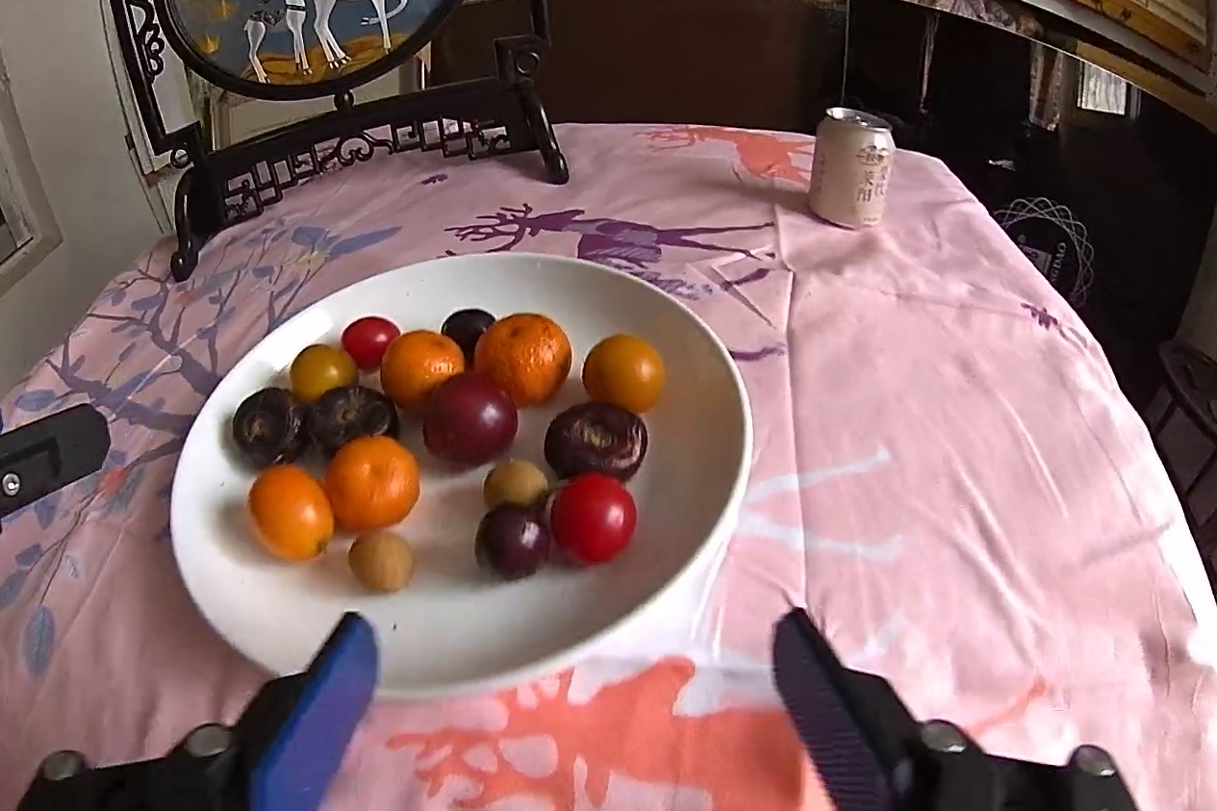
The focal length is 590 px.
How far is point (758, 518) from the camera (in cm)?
23.4
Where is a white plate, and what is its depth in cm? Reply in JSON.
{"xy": [684, 335], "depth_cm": 27.4}
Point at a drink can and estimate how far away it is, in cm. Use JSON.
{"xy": [854, 168], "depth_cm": 37.6}
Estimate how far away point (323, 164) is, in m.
0.493
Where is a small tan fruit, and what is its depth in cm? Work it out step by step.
Location: (516, 484)
Edges: (483, 484), (548, 482)
Size in the image = √((548 − 483)² + (484 − 482)²) = 65 px
Physical size ≈ 2.5 cm
Distance from the camera = focal length × physical size / size in the image = 590 × 2.5 / 65 = 22.7 cm
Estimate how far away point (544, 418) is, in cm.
27.2
